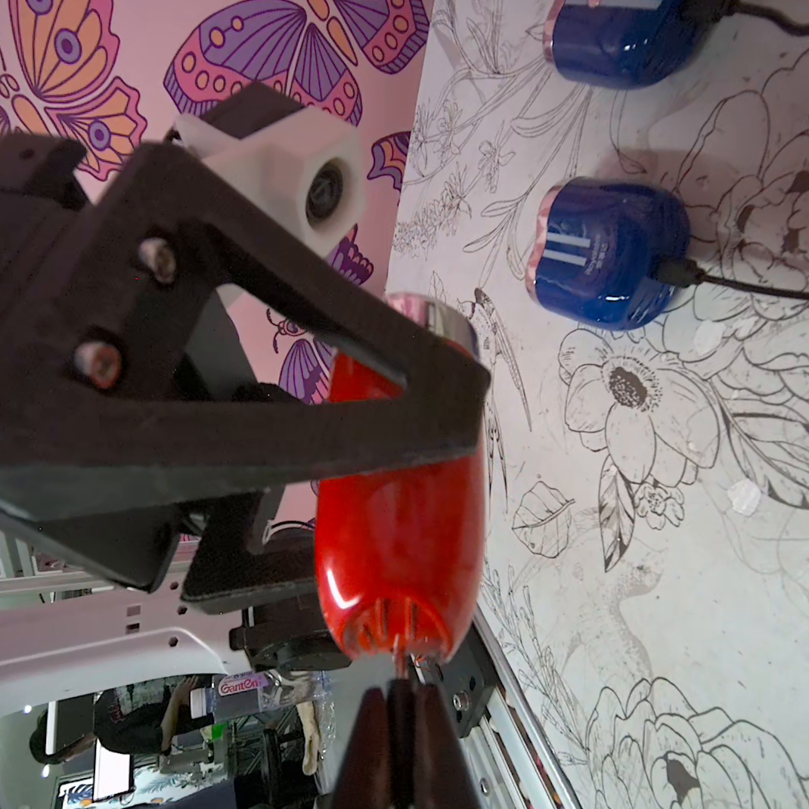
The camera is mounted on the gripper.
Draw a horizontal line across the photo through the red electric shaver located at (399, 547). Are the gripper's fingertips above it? No.
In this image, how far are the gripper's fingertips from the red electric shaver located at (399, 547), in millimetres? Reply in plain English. The red electric shaver located at (399, 547) is 32 mm away.
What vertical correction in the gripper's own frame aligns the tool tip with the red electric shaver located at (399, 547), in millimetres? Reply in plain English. The gripper's vertical error to the red electric shaver located at (399, 547), expressed in its own frame, is 31 mm up.
